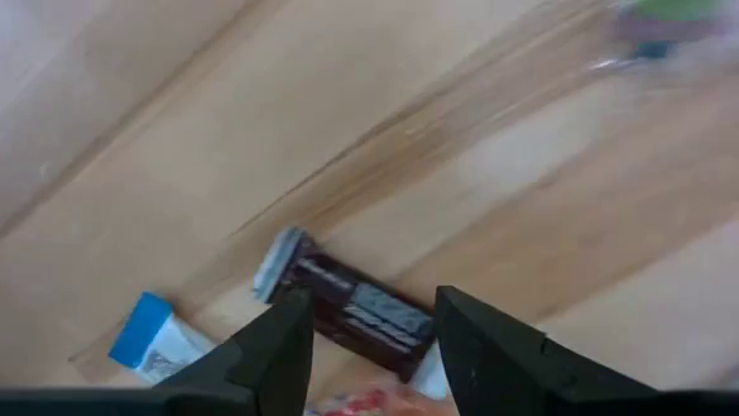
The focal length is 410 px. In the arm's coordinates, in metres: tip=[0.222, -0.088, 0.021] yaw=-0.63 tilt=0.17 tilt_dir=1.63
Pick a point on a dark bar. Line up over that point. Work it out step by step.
Dark bar: pixel (354, 315)
Where the gripper would land: (378, 267)
Gap right in the picture: about -0.008 m
Gap up in the picture: about -0.014 m
Picture right, in the arm's axes = (cos(yaw), sin(yaw)) = (cos(-0.63), sin(-0.63)) = (0.808, -0.589)
Picture up, in the arm's axes = (-sin(yaw), cos(yaw)) = (0.589, 0.808)
Move = gap right * picture right + gap up * picture up = -0.008 * (0.808, -0.589) + (-0.014) * (0.589, 0.808) = (-0.015, -0.007) m
New position = tip + move = (0.222, -0.088) + (-0.015, -0.007) = (0.207, -0.095) m
Distance to move = sqrt((-0.015)^2 + (-0.007)^2) = 0.017 m
Lined up to begin with (within 0.02 m)? 0.017 < 0.02, so yes
